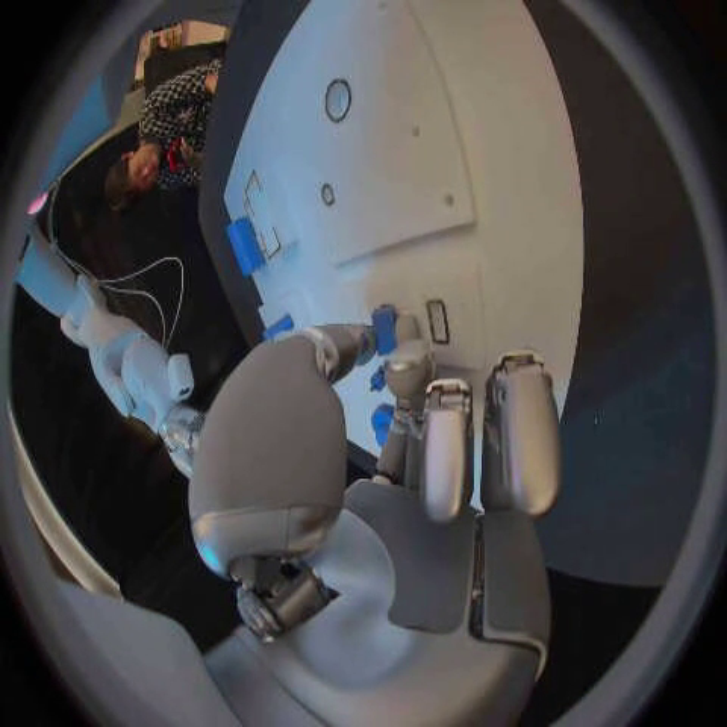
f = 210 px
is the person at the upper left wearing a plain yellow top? No, it's a black and white checked top
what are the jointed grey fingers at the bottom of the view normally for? Grasping and handling objects
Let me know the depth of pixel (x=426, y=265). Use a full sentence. In camera coordinates, pixel (x=426, y=265) has a depth of 10.9 centimetres.
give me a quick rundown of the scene A grey robot hand is reaching over a white work surface that has outlined shapes on it and several blue pieces around it. Another robot arm is visible on the left. A person in a patterned top is in the background at the upper left, and the view is a round fisheye image.
